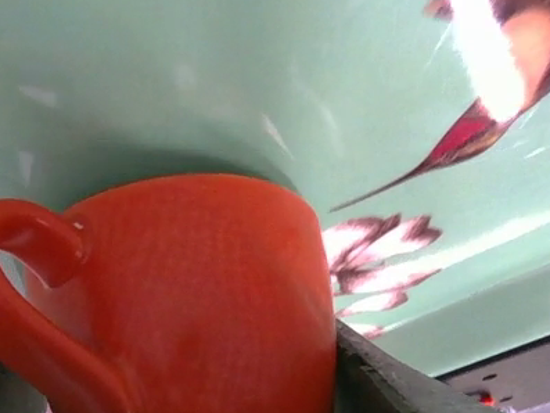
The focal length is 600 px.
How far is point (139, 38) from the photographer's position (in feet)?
0.296

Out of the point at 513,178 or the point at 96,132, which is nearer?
the point at 96,132

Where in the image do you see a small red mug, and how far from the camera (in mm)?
(194, 337), 93 mm

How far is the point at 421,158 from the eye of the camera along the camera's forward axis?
13.2 cm

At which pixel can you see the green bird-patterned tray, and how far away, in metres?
[125,32], 0.089 metres

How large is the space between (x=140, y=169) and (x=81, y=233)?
2.0 cm

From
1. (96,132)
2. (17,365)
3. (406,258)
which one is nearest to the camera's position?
(17,365)

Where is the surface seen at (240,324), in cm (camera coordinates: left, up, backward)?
(0.6, -1.9, -9.6)

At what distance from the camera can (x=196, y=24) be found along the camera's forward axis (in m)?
0.091

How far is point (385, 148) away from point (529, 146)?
0.034 m

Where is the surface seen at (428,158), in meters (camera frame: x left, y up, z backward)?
(-0.032, 0.010, -0.132)

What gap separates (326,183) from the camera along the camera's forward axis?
130 mm

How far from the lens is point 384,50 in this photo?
106 mm

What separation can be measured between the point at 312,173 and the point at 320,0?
0.040 metres

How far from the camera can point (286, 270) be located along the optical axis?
10.4 cm

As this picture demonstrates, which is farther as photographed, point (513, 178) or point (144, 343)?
point (513, 178)

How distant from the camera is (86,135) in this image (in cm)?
10.2

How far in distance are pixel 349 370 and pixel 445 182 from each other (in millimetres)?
52

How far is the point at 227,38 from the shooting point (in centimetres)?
9.5
